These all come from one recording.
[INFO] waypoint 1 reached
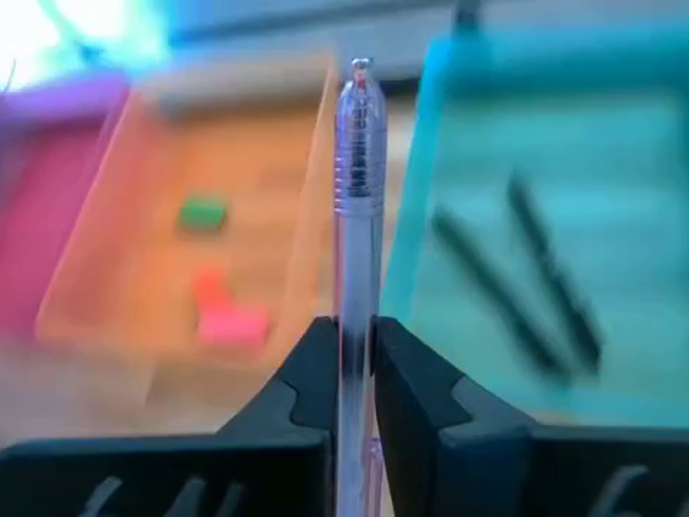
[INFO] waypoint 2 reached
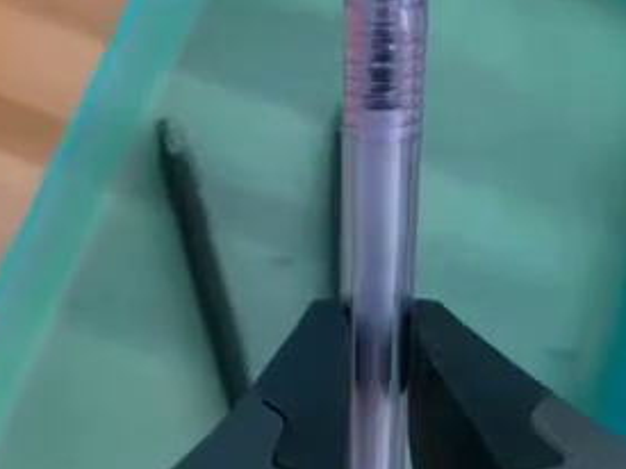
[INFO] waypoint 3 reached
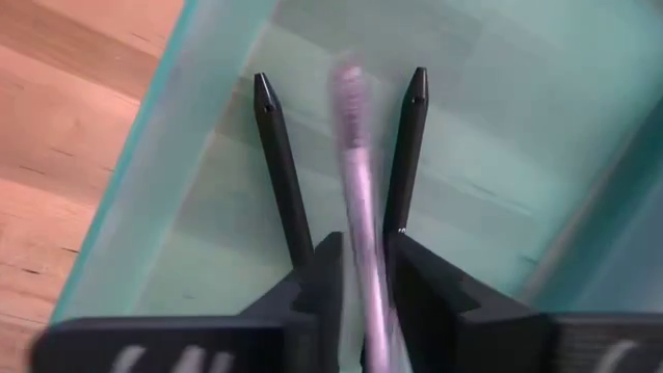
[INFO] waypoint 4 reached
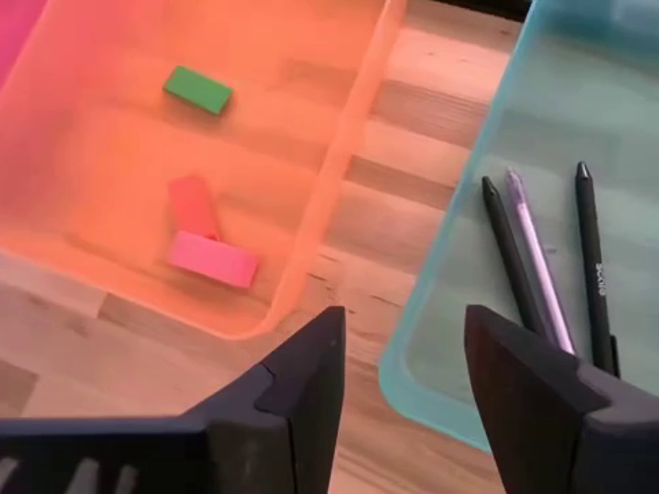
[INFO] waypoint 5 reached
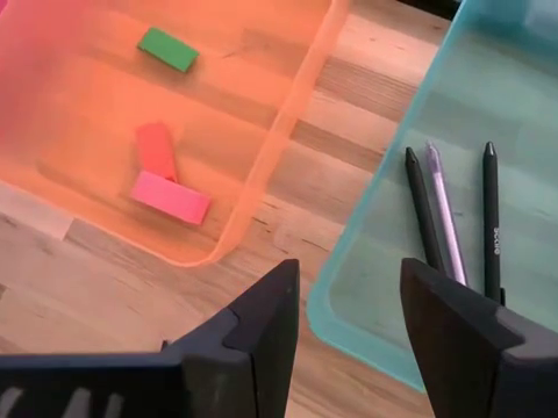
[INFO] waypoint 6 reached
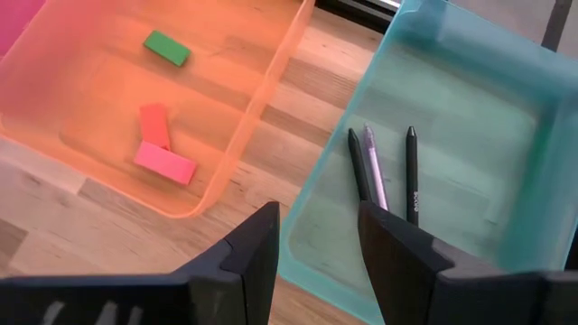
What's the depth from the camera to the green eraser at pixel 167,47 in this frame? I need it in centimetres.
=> 28.9 cm
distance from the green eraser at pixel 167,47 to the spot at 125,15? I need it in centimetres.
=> 6.6 cm
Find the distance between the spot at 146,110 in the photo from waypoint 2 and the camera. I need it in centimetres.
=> 23.7 cm
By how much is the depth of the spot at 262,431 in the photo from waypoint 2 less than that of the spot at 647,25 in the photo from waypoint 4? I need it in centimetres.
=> 18.3 cm
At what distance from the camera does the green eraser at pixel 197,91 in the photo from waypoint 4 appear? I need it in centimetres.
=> 30.6 cm
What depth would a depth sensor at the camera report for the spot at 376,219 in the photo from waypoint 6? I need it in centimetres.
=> 8.8 cm
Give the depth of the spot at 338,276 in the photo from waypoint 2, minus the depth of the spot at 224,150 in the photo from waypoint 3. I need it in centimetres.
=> 11.7 cm
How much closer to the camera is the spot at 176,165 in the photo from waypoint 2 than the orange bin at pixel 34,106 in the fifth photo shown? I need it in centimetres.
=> 7.7 cm
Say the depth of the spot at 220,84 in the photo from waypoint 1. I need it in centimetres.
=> 42.1 cm
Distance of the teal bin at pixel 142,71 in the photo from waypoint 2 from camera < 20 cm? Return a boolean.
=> False
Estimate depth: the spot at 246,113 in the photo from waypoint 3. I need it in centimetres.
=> 12.8 cm
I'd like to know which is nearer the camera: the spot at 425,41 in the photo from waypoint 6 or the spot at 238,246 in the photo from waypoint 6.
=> The spot at 238,246 in the photo from waypoint 6
